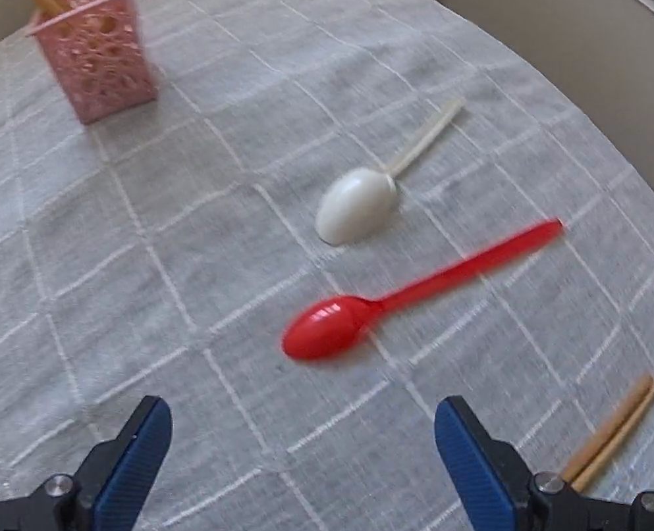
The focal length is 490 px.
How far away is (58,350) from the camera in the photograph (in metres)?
0.17

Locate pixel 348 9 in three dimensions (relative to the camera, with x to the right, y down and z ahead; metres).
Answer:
(0.023, -0.239, 0.327)

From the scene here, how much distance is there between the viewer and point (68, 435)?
0.513ft

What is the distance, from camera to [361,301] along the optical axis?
201mm

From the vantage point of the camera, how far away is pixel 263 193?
225 millimetres

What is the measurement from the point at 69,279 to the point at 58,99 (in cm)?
17.8

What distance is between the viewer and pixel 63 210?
211 millimetres

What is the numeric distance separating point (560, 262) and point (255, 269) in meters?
0.18

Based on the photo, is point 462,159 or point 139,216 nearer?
point 139,216

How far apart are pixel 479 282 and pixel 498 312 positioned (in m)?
0.02

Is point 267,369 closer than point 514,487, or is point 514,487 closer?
point 514,487

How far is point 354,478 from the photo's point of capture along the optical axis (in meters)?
0.16

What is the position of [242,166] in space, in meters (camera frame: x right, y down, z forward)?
(-0.049, -0.059, 0.232)

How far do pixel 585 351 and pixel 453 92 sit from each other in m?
0.20

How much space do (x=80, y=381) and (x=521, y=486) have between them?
7.56 inches

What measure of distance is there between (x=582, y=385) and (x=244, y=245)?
0.668 ft

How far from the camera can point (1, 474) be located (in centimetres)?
14.0

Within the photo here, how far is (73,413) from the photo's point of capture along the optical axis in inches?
6.37

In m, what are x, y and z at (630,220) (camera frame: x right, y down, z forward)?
(0.232, -0.039, 0.248)

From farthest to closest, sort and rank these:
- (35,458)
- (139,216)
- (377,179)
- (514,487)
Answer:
(377,179) → (139,216) → (35,458) → (514,487)

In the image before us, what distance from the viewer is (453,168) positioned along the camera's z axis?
0.806ft

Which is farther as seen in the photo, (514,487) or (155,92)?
(155,92)

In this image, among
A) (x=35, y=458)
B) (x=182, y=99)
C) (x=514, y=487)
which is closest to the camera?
(x=514, y=487)
